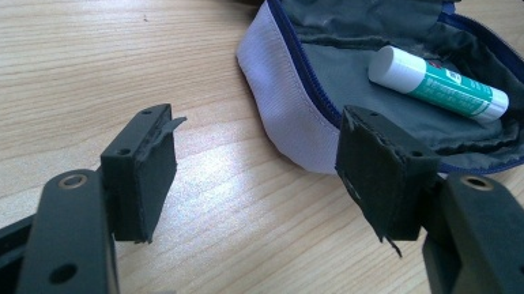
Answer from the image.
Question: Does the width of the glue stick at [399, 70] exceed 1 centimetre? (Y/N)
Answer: Y

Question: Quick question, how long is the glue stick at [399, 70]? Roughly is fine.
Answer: 10 centimetres

